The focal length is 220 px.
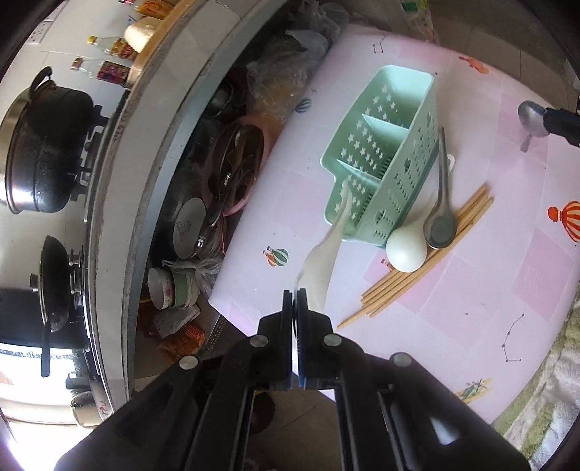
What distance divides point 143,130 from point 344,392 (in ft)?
0.955

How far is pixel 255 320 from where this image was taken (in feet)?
1.334

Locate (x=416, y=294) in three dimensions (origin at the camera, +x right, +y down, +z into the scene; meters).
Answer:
(0.166, 0.067, 0.255)

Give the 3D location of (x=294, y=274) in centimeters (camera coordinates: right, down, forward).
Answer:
(0.7, 5.0, 36.7)

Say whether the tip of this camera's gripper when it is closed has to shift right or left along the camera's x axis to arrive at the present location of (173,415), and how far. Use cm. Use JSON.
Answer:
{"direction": "left", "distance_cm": 3.2}

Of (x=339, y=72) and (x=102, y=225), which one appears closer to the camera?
(x=102, y=225)

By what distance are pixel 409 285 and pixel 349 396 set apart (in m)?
0.249

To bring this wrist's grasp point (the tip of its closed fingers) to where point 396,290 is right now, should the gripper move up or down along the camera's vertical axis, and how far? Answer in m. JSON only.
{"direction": "down", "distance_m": 0.025}

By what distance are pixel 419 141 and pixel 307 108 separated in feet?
0.881

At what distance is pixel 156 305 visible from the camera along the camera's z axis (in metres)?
0.664

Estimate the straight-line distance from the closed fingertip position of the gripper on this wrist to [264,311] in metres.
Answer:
0.285

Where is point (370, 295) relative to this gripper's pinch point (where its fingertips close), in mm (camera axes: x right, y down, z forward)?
(111, 36, 159)

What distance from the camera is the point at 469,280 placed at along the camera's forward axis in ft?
0.696

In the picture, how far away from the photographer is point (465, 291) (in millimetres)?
213

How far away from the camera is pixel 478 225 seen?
8.20 inches

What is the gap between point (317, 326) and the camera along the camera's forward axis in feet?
0.292

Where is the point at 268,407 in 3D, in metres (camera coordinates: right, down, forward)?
(-0.112, 0.816, 0.893)

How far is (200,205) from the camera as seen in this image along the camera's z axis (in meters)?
0.630

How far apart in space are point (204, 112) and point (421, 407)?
0.831m

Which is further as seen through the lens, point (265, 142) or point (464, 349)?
point (265, 142)

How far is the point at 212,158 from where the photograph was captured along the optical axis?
23.06 inches

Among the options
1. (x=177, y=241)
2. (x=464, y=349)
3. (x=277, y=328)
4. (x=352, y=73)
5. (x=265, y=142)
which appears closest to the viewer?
(x=277, y=328)

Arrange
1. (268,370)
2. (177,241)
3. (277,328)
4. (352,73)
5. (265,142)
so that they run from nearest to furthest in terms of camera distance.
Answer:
1. (268,370)
2. (277,328)
3. (352,73)
4. (265,142)
5. (177,241)

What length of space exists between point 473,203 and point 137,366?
0.956m

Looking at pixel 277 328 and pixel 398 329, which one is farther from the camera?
pixel 398 329

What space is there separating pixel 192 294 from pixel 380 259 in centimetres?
63.1

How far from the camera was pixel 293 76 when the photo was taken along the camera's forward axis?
1.276 ft
